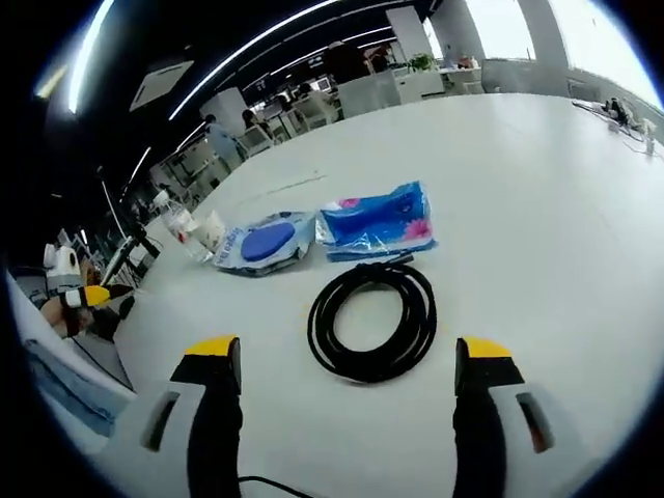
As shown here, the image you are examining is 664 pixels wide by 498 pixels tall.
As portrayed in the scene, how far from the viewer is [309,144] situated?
2.470 ft

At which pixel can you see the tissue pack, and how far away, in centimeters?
[379,220], 26.0 centimeters

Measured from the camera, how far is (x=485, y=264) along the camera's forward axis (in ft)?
0.579

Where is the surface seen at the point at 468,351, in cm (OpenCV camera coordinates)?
(6.0, 5.2, 8.2)

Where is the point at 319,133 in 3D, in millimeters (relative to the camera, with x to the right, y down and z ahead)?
(-103, -472, 860)

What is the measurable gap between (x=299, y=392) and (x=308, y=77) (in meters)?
3.653

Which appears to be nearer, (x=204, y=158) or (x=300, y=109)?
(x=300, y=109)

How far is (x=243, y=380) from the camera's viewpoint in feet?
0.585

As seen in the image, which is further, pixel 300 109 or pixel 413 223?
pixel 300 109

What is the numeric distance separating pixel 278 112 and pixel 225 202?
3.197 meters

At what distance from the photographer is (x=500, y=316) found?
0.136 meters

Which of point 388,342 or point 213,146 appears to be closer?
point 388,342

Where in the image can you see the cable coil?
[374, 320]

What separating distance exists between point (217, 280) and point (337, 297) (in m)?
0.249

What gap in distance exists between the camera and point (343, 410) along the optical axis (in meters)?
0.133

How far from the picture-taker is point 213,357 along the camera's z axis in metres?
0.072

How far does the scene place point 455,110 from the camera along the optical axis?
1.750 ft

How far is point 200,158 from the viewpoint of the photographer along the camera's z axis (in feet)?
14.115

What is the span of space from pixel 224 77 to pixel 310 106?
3.818 metres
